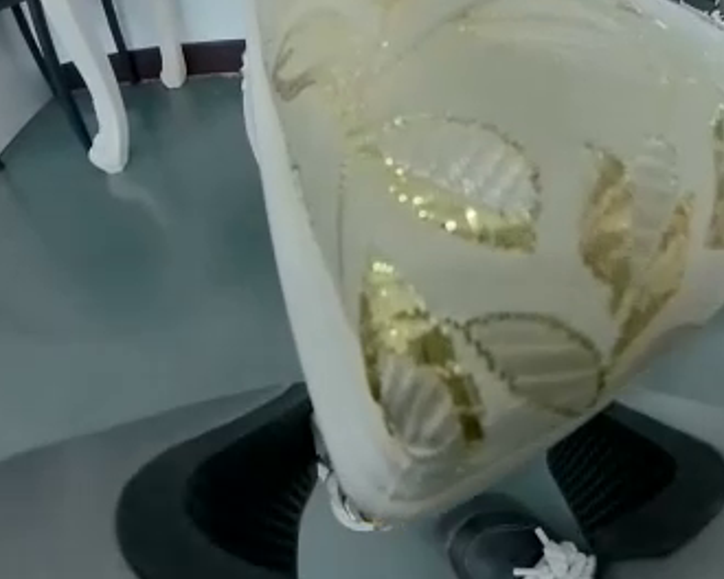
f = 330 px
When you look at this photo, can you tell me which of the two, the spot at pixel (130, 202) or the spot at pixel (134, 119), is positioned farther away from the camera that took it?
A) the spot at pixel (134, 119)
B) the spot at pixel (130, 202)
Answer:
A
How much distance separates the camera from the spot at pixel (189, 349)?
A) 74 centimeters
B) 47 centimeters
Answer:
B
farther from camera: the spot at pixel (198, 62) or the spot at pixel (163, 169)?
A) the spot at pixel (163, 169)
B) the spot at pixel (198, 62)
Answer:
B
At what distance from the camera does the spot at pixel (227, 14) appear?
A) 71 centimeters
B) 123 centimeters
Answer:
A
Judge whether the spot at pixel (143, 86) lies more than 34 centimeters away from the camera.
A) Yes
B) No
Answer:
A
